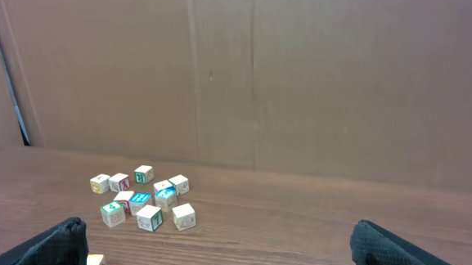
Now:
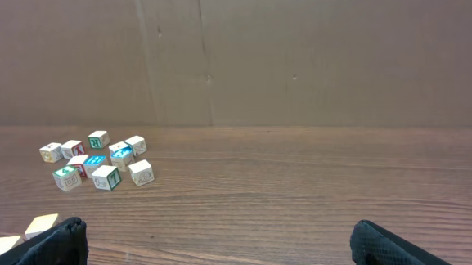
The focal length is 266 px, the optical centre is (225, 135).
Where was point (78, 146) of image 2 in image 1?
[124, 180]
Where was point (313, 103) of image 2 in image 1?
[364, 157]
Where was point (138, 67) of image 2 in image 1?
[188, 107]
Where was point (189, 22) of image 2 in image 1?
[241, 69]
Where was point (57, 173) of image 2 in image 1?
[105, 209]
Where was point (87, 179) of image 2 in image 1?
[131, 216]
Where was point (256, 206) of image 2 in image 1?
out of view
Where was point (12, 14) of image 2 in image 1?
[83, 54]
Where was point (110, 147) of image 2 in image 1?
[155, 185]
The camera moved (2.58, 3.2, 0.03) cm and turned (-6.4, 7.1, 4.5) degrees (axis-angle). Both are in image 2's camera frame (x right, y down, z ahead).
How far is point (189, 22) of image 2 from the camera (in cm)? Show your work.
In image 1: (241, 69)
Lens distortion: small
Corrected for the turn = (241, 69) rotated by (6.4, -7.1, -4.5) degrees = (201, 37)
Shift in y = 37 − 22 = 15 px
Pixels from centre = 37 − 135 = -98 px
Depth = (focal length × move down − pixels from centre × move ahead) / shift = (266 × 3.2 − (-98) × 0.03) / 15 = (851.2 − (-2.94)) / 15 = 854.14 / 15 = 56.9 cm
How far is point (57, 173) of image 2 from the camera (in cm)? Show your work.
In image 1: (105, 209)
Lens distortion: small
Corrected for the turn = (105, 209) rotated by (6.4, -7.1, -4.5) degrees = (72, 192)
Shift in y = 192 − 173 = 19 px
Pixels from centre = 192 − 135 = 57 px
Depth = (focal length × move down − pixels from centre × move ahead) / shift = (266 × 3.2 − 57 × 0.03) / 19 = (851.2 − 1.71) / 19 = 849.49 / 19 = 44.7 cm
